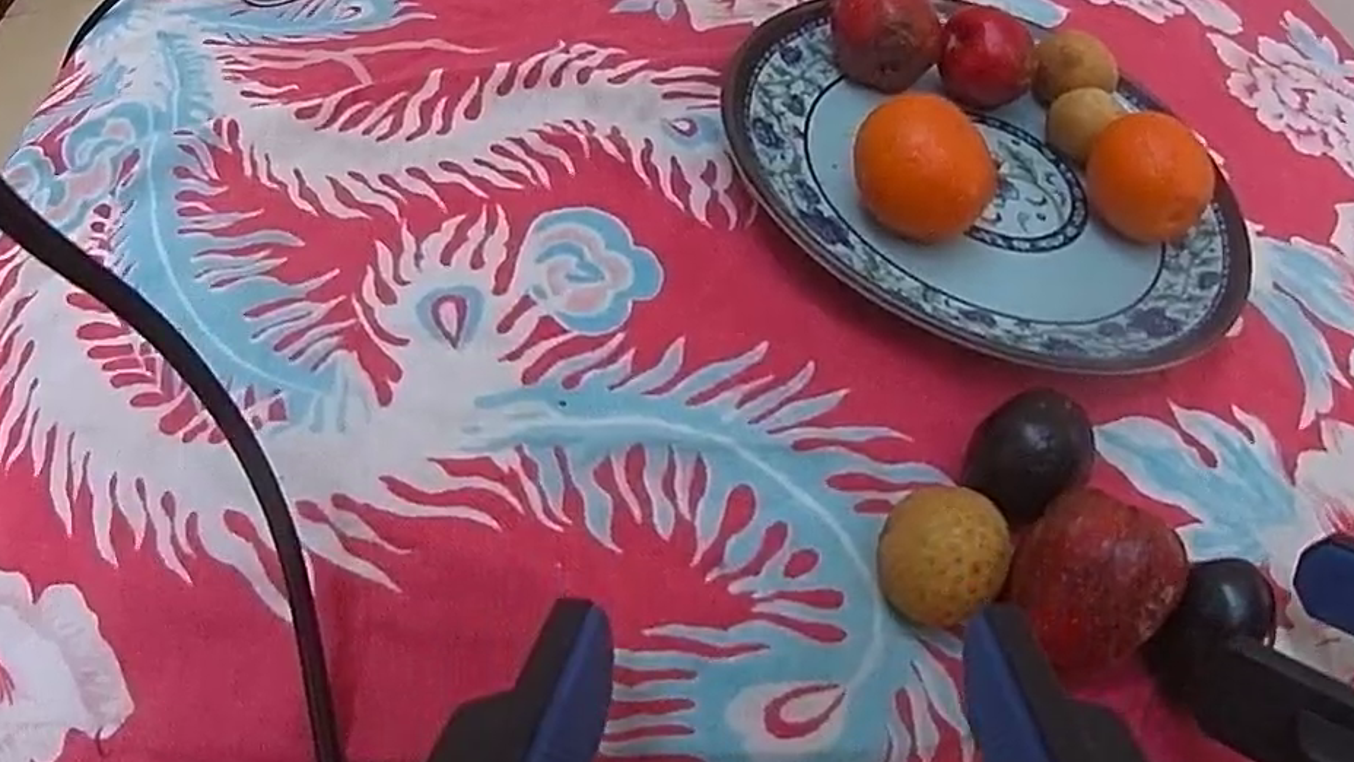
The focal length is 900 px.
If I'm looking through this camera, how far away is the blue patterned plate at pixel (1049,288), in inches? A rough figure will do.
8 inches

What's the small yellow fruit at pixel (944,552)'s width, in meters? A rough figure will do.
0.02 meters

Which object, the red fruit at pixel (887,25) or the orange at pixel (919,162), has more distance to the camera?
the red fruit

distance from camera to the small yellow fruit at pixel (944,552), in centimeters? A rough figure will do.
14 centimeters

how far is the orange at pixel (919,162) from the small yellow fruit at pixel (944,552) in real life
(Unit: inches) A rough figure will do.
3 inches

